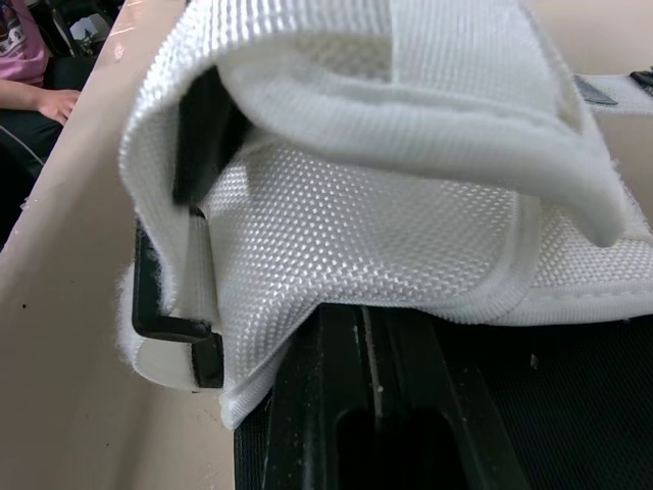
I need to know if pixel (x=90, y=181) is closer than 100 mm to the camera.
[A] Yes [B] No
B
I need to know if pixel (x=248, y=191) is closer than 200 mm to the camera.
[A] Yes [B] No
A
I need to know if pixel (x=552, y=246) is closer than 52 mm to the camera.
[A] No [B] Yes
A
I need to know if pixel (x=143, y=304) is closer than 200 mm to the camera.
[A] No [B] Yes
B
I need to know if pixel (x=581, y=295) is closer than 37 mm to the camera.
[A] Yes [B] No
B
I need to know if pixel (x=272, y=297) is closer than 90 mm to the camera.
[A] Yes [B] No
A
